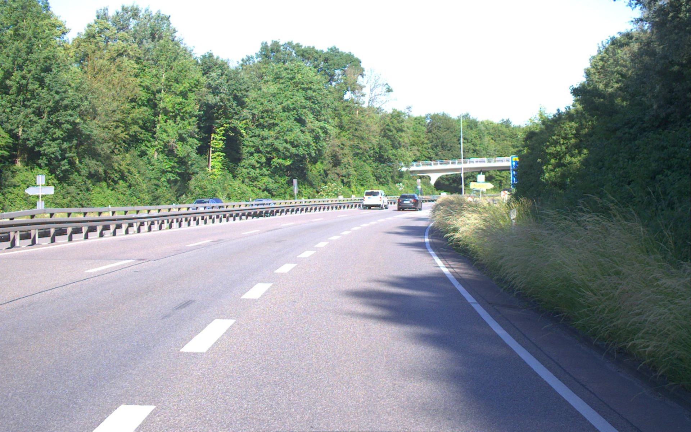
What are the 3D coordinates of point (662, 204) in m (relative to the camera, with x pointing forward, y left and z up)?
(27.88, -7.21, 0.17)

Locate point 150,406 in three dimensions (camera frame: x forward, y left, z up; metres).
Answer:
(8.94, 1.39, -1.40)

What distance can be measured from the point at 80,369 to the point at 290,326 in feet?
13.0

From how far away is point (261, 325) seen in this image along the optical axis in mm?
14461

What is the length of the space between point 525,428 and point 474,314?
7933 mm

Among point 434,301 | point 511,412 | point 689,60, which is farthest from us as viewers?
point 689,60

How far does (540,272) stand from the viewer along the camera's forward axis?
1427 cm

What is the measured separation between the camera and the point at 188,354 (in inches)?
466

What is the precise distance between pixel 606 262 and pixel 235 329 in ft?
14.8

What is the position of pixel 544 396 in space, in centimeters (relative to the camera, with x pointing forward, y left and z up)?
(949, -155, -142)

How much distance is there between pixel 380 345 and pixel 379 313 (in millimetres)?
3434

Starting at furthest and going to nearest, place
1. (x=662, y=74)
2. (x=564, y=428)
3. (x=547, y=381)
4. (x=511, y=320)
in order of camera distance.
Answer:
1. (x=662, y=74)
2. (x=511, y=320)
3. (x=547, y=381)
4. (x=564, y=428)

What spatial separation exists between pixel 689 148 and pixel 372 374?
58.7 ft

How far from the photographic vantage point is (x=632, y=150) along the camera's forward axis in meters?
31.5

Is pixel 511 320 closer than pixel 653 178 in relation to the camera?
Yes

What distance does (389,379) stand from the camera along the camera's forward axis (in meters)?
10.4

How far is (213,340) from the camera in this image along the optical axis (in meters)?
13.0

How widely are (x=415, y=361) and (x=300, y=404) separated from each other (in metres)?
2.54

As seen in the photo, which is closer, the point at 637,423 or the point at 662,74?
the point at 637,423

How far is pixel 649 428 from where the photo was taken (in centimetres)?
835

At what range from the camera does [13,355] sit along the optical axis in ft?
38.7

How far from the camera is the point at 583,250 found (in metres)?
12.4
